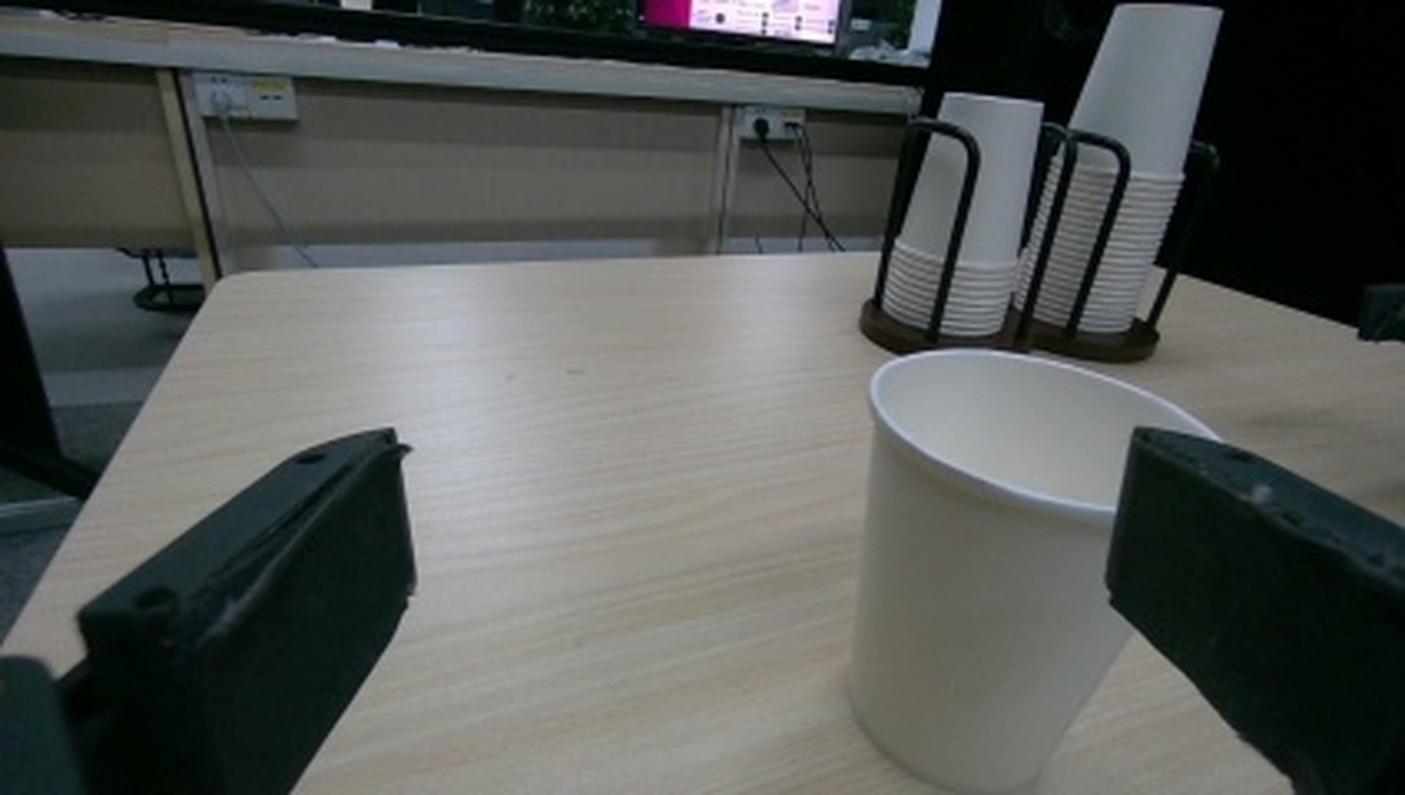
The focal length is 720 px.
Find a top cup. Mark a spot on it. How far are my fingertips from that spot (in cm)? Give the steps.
Where the fingertips would meet: pixel (763, 445), depth ≈ 11.4 cm
Top cup: pixel (1138, 101), depth ≈ 40.8 cm
Forward = object depth - fingertip depth = 40.8 - 11.4 = 29.4 cm
Right of the fingertips ≈ 24.0 cm
Down from the fingertips ≈ -17.8 cm
Distance = √(forward² + right² + down²) = √(29.4² + 24.0² + (-17.8)²) = 41.9 cm
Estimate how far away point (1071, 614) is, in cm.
13.9
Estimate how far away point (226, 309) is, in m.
0.400
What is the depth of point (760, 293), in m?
0.513
